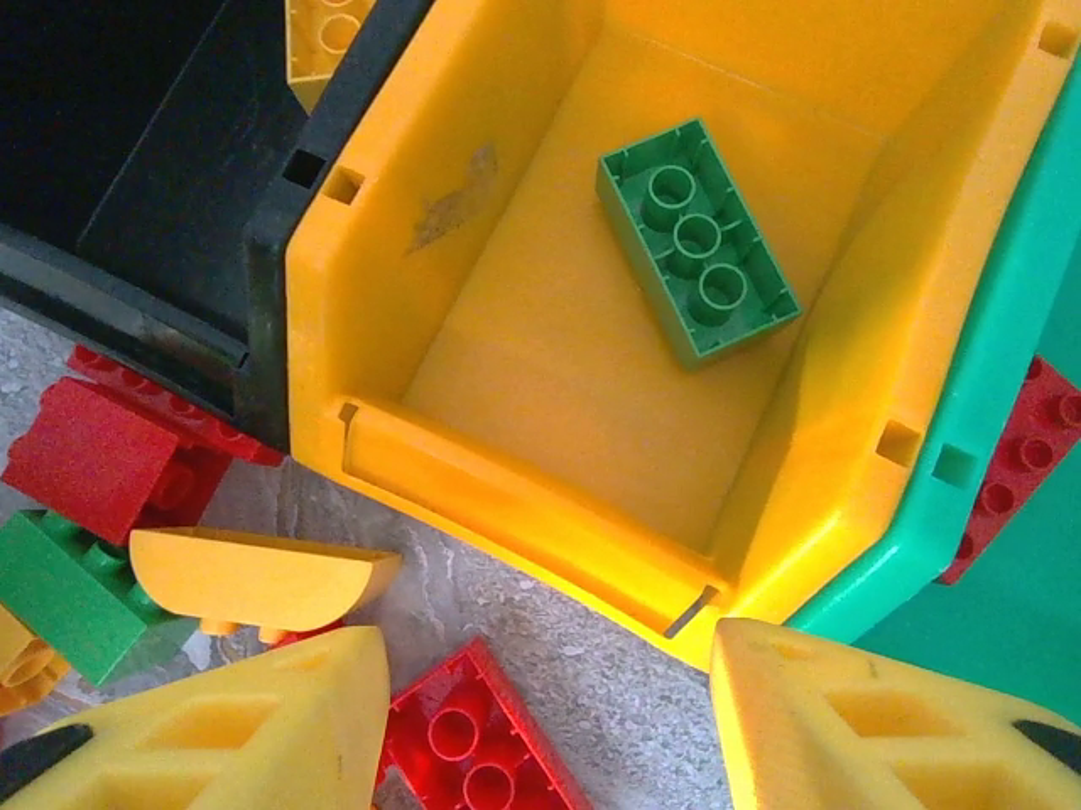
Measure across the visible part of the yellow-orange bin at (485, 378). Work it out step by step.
Actual span ≈ 12.1 cm
Opposite edges: (358, 125), (949, 357)
Span in the image = √((949 - 358)² + (357 - 125)²) = 635 px
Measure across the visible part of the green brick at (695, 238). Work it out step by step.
Actual span ≈ 3.5 cm
Opposite edges: (633, 270), (749, 212)
Span in the image = √((749 - 633)² + (270 - 212)²) = 130 px
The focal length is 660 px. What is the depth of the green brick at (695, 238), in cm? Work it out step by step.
Depth = focal length · actual span / span in the image = 660 · 3.5 / 130 = 17.8 cm
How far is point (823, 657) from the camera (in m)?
0.08
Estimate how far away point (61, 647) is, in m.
0.16
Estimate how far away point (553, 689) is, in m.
0.19
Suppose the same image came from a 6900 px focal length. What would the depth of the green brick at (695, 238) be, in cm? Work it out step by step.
Depth = focal length · actual span / span in the image = 6900 · 3.5 / 130 = 185.8 cm
